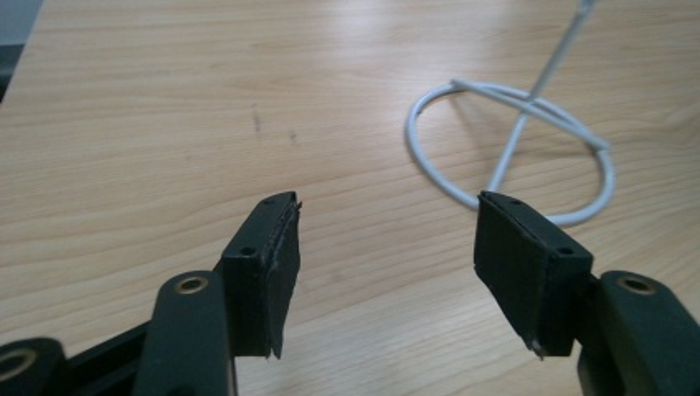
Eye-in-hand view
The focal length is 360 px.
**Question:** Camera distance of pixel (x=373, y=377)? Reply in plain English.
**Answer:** Estimated at 14.4 centimeters.

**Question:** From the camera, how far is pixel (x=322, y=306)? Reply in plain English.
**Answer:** 16.1 centimeters, roughly.

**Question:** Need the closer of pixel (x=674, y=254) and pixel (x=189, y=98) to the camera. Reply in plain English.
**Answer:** It's pixel (x=674, y=254).

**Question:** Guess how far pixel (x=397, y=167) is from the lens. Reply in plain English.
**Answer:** It's 22.0 centimeters away.

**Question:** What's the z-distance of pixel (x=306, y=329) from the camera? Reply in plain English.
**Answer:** I'd estimate 15.3 centimeters.

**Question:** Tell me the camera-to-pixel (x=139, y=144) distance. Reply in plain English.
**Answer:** 21.3 centimeters, roughly.

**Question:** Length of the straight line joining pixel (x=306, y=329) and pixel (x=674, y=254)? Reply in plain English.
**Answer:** roughly 20.5 centimeters

